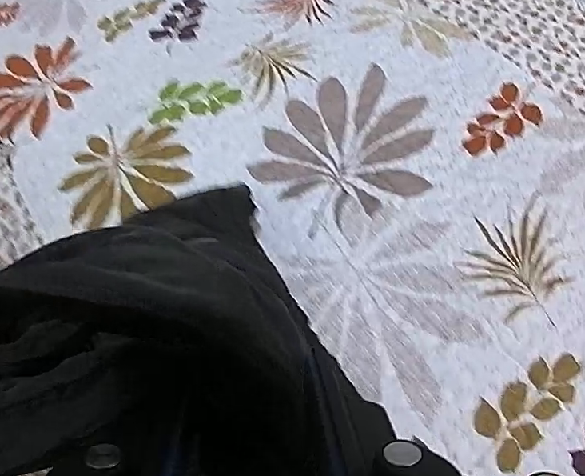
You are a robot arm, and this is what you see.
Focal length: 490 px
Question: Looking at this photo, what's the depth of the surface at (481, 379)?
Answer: 33.0 cm

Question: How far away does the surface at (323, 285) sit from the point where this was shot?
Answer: 39.0 cm

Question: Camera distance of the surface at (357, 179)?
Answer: 43.3 cm

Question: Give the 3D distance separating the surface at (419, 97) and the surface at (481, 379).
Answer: 27.6 cm

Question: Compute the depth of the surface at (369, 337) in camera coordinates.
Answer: 36.3 cm

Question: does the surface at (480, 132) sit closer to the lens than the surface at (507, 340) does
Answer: No

